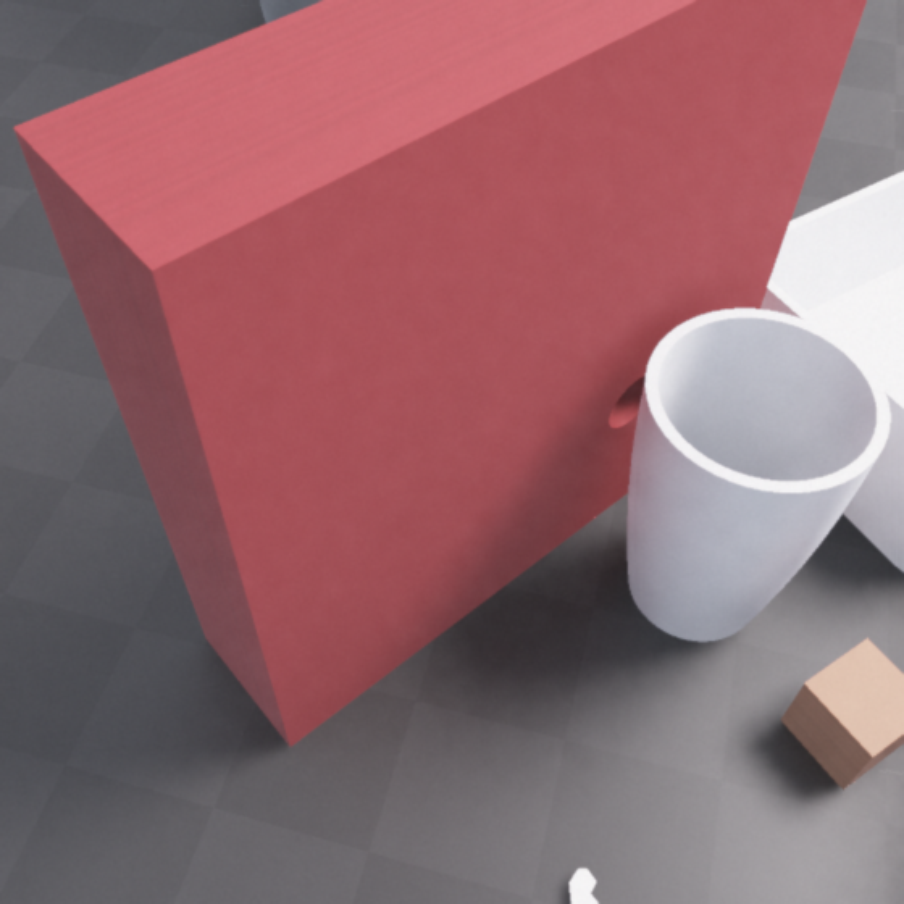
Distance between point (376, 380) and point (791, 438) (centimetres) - 13 centimeters
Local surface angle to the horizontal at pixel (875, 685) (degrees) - 0°
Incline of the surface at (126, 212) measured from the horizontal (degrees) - 0°
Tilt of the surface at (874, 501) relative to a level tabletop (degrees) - 90°
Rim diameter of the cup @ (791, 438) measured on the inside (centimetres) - 5 centimeters
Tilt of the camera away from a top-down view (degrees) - 38°
